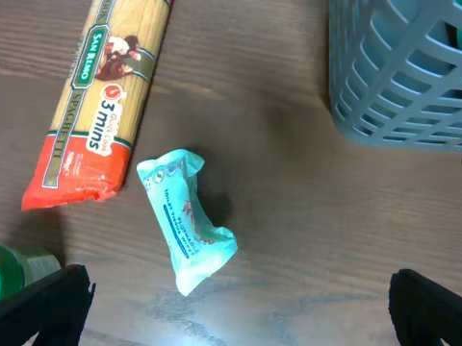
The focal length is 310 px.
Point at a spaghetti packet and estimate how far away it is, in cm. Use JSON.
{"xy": [84, 159], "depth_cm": 29.3}
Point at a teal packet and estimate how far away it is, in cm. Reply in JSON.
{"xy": [201, 243], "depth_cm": 24.6}
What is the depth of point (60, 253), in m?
0.300
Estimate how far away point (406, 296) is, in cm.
8.4
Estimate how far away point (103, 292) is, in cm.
29.1
